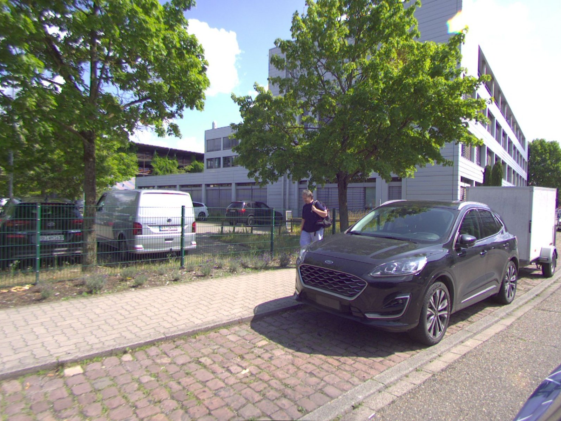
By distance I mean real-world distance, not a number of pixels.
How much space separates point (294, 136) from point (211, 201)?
22226 millimetres

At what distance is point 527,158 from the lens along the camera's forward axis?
60.3m

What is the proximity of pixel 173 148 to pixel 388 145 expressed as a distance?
66.7 m

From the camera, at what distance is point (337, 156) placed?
10.6 meters

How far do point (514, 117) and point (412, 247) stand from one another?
51.9 meters

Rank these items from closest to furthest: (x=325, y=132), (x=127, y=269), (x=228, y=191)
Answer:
(x=127, y=269) < (x=325, y=132) < (x=228, y=191)

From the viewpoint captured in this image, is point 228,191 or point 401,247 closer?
point 401,247

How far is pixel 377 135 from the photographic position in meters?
11.5

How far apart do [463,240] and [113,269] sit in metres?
7.75

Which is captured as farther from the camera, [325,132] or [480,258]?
[325,132]

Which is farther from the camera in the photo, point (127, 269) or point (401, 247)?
point (127, 269)

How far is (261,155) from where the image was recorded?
15.0 m

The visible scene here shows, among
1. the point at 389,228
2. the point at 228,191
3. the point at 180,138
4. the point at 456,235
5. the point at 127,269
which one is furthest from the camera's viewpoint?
the point at 228,191

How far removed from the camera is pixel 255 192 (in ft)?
110

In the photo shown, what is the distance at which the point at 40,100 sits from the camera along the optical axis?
567 centimetres

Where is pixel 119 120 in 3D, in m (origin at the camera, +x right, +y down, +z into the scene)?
(-4.11, -2.21, 8.80)

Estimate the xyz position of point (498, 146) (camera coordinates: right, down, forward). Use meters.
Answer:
(20.95, -5.94, 33.65)

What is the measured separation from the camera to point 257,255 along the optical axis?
8962 millimetres

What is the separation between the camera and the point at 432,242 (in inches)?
168

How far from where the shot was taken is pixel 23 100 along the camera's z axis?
248 inches

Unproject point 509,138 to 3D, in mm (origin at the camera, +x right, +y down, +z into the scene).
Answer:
(26701, -8127, 40784)

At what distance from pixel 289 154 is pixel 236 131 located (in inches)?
108

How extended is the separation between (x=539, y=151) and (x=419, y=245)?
78680 millimetres
